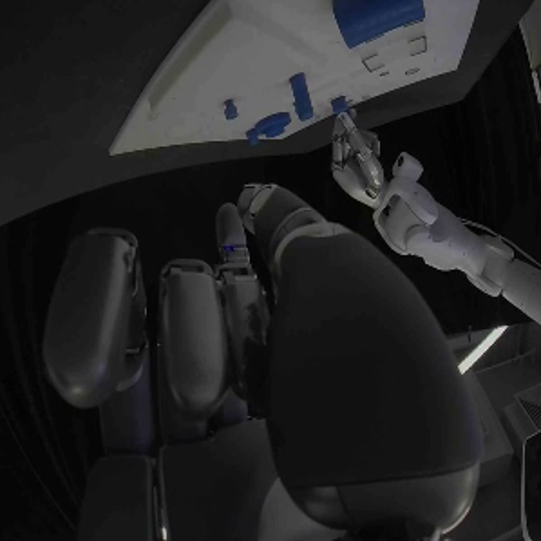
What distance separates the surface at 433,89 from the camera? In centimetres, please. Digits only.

39.5

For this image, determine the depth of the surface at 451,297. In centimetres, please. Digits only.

138.1

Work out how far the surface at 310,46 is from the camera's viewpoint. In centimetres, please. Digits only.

17.4

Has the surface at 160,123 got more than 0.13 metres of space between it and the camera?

yep

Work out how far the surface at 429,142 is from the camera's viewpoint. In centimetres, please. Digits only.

106.5

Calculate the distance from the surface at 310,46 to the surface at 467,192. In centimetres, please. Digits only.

139.7

